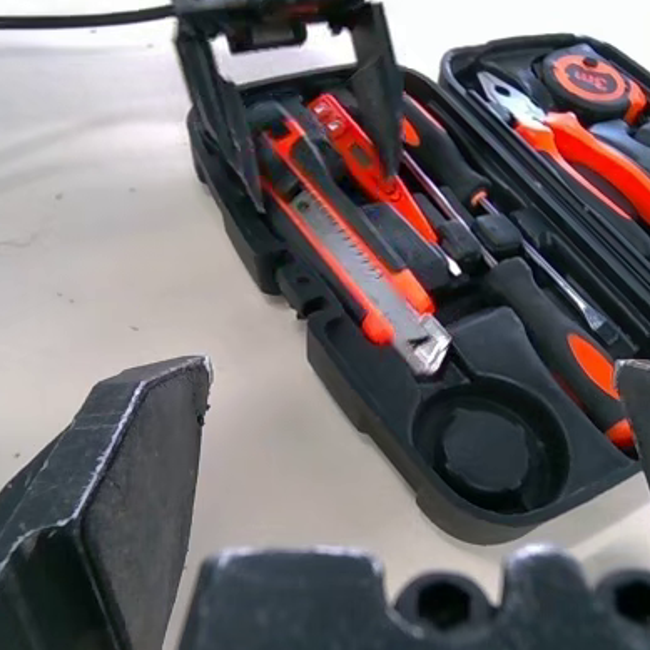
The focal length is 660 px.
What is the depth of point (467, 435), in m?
0.240
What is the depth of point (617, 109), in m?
0.372
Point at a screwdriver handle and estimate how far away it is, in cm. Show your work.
Pixel: (573, 358)
Edge pixels: (548, 369), (587, 336)
Apparent size = sqrt((587 - 548)**2 + (369 - 336)**2) = 51 px
Physical size ~ 2.0 cm
Depth = focal length * physical size / apparent size = 660 * 2.0 / 51 = 25.9 cm
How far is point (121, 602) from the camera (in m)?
0.064
